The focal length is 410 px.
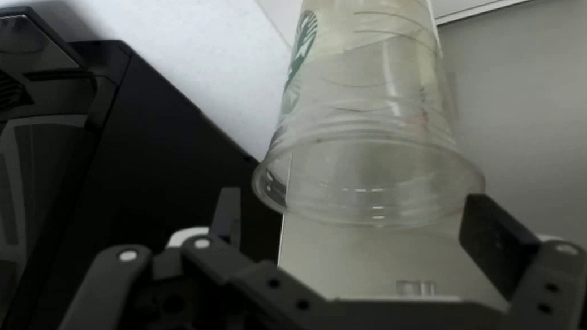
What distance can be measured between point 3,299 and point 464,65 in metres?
0.313

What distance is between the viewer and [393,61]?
167 millimetres

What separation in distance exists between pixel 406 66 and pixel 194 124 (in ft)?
0.960

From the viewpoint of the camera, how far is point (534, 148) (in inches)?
8.30

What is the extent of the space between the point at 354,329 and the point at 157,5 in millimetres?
306

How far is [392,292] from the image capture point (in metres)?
0.212

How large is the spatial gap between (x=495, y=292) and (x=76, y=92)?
1.070 ft

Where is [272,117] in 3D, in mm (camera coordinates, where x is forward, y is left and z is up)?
(433, 22, 50)

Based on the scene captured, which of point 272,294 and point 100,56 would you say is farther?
point 100,56

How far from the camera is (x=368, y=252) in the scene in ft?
0.744

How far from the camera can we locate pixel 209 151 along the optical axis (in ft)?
1.428

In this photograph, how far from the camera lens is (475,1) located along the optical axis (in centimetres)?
26.5

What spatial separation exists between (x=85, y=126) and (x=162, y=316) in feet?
0.817

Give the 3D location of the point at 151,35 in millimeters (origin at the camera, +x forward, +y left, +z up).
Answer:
(344, 120, 109)

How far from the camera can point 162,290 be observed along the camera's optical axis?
11.0 cm

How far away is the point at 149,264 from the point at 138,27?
285mm

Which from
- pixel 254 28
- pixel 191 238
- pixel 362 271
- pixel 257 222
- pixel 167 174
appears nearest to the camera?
pixel 191 238

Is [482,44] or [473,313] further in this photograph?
[482,44]

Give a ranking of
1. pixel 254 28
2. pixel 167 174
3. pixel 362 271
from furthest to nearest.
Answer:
1. pixel 167 174
2. pixel 254 28
3. pixel 362 271

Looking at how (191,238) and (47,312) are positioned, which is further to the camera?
(47,312)

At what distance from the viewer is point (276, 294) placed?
0.088 meters

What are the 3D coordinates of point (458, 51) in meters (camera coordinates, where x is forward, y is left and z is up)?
(0.267, -0.105, 0.072)

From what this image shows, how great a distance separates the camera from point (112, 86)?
333 millimetres
